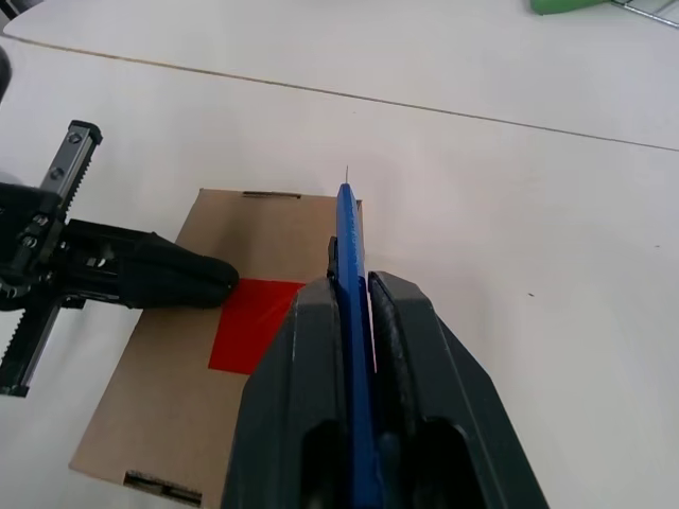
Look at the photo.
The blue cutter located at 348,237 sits 10.5 cm from the camera.
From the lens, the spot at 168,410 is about 17.2 cm away.
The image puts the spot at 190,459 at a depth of 16.0 cm.
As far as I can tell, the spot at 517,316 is 22.8 cm from the camera.
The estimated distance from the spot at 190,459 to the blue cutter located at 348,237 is 11.7 cm.
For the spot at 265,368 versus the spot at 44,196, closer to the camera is the spot at 265,368.
